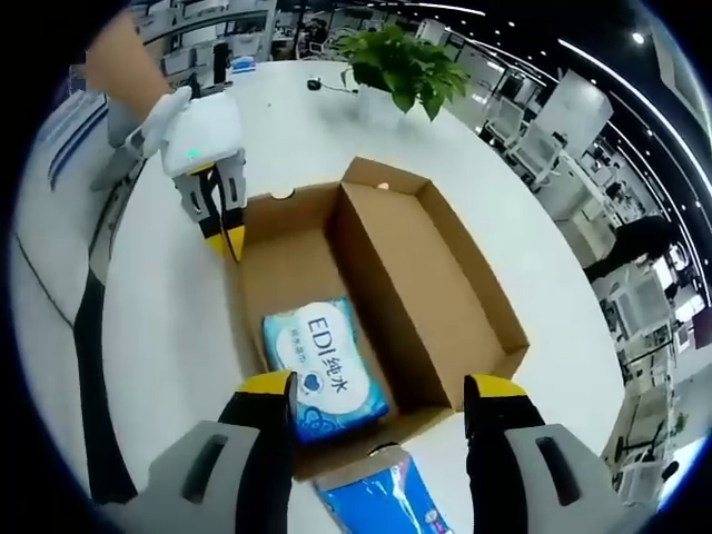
Estimate how far from the lens pixel (386, 317) is. Report lengths in cm. -> 25 centimetres.
Looking at this photo, what's the depth of pixel (389, 120), in cm? -> 56 centimetres.
How far back from the lens is the wipes pack near (324, 369), in cm? -> 20 centimetres.
I'm checking: the shoe box near (439, 284) further than 10 centimetres from the camera? -> Yes.
How far off is the shoe box near (439, 284) from the wipes pack near (324, 369), in cm? -> 17 centimetres.
how far away is pixel (310, 398) from the camera in this shot
Report lengths in cm. -> 18 centimetres.
